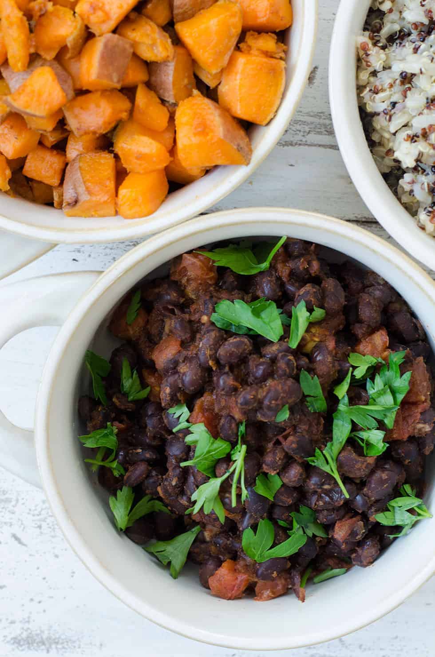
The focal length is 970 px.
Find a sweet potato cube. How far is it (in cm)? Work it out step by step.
Position in the image: (209, 134)
Opposite edges: (176, 109), (248, 164)
Size in pixels = √((248 - 176)² + (164 - 109)²) = 91 px
Actual size ≈ 3.1 cm
Depth = focal length · actual size / size in pixels = 970 · 3.1 / 91 = 33.0 cm
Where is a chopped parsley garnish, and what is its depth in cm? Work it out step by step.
Position in the image: (245, 256)
Opposite edges: (196, 252), (281, 245)
Size in pixels = √((281 - 196)² + (252 - 245)²) = 85 px
Actual size ≈ 3.1 cm
Depth = focal length · actual size / size in pixels = 970 · 3.1 / 85 = 35.4 cm
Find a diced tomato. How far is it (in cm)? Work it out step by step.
Position in the image: (228, 581)
Opposite edges: (208, 585), (248, 577)
Size in pixels = √((248 - 208)² + (585 - 577)²) = 41 px
Actual size ≈ 1.5 cm
Depth = focal length · actual size / size in pixels = 970 · 1.5 / 41 = 35.5 cm
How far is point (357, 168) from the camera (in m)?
0.332
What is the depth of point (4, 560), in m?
0.418
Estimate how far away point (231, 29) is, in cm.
32.9
